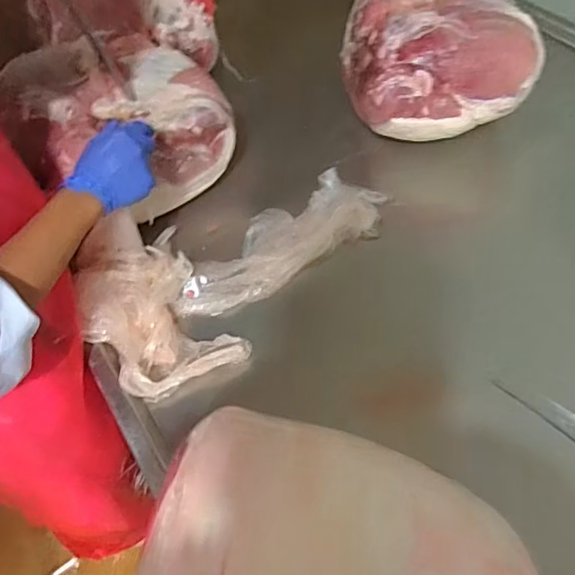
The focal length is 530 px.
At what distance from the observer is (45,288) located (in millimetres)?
569

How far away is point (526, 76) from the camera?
2.621 ft

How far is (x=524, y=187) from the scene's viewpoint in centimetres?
108.2

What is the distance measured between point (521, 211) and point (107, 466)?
35.31 inches

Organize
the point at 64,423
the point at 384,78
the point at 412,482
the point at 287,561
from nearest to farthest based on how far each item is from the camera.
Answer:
the point at 287,561 → the point at 412,482 → the point at 64,423 → the point at 384,78

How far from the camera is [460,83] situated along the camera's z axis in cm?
80.1

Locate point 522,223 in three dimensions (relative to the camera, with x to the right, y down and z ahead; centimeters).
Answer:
(45.8, -12.5, 103.2)

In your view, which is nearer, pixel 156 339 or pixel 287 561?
pixel 287 561

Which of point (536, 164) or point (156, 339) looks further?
point (536, 164)

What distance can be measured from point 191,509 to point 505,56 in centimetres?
74.2

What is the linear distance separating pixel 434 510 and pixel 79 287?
548mm

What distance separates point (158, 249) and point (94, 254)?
9.3cm

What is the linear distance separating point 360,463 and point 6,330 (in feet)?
1.20

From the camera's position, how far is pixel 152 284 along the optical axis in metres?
0.78

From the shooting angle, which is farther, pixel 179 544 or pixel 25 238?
pixel 25 238

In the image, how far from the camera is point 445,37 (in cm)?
78.2

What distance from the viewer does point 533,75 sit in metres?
0.81

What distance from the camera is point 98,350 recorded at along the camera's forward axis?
0.73 metres

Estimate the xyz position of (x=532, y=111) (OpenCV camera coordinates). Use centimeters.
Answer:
(53.8, -38.6, 116.0)

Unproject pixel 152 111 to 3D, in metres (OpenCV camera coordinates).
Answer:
(-0.195, -0.253, 0.761)

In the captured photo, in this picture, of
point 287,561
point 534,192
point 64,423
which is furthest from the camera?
point 534,192

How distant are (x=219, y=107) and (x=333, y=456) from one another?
0.57 m

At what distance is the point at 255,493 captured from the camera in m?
0.39
